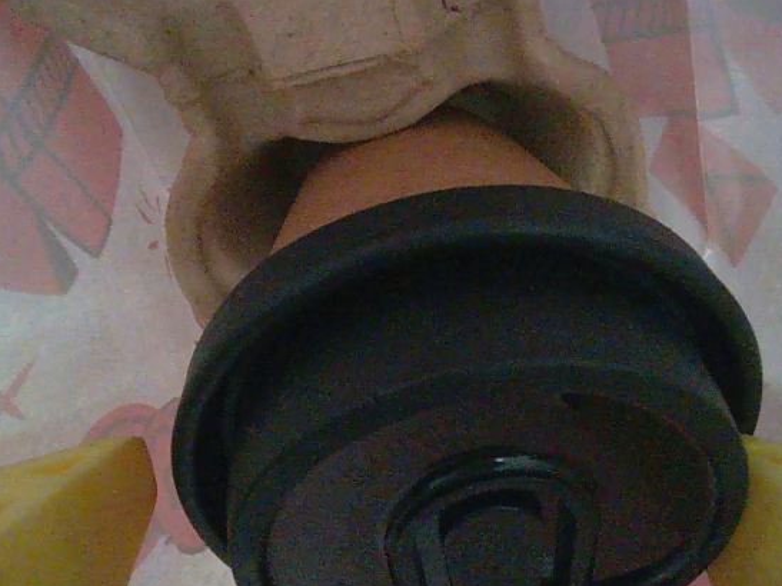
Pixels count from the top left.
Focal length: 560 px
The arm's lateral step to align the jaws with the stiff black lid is 0.5 cm to the left.
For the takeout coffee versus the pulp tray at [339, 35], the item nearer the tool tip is the takeout coffee.
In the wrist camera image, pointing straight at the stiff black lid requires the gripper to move up.
